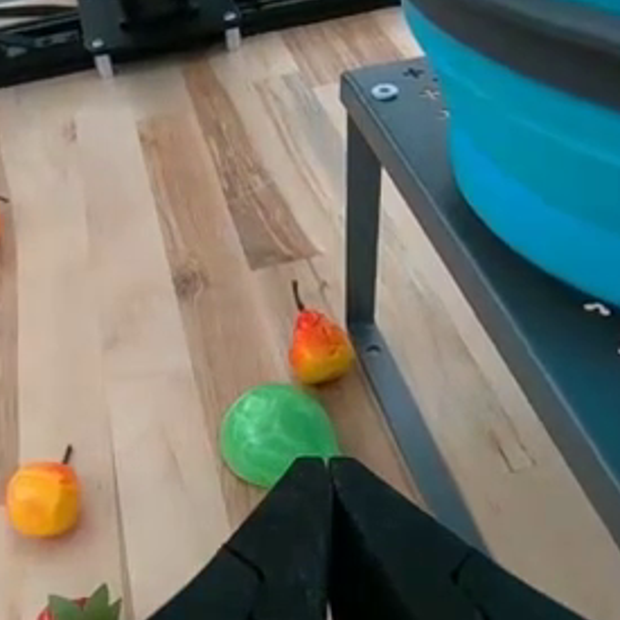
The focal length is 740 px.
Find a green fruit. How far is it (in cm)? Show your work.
Pixel: (273, 422)
Edges: (224, 455), (321, 408)
Apparent size = √((321 - 224)² + (455 - 408)²) = 108 px
Actual size ≈ 4.7 cm
Distance from the camera = focal length · actual size / apparent size = 740 · 4.7 / 108 = 32.2 cm
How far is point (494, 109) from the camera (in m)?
0.14
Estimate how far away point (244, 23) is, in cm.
60.7
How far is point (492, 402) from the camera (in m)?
0.34
